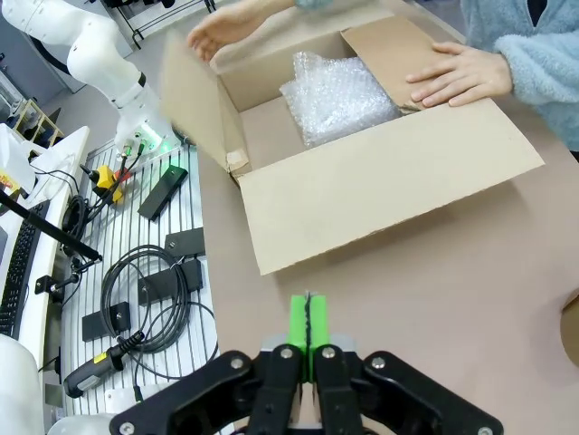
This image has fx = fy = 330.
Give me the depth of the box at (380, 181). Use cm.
Somewhere near 32 cm.

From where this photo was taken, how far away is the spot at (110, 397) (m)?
That's 0.52 m.

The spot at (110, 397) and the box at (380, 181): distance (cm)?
I get 64 cm.

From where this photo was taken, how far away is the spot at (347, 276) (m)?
Maybe 0.38 m.

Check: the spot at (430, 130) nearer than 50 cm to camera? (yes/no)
Yes.

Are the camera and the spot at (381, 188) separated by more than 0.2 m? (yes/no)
Yes.

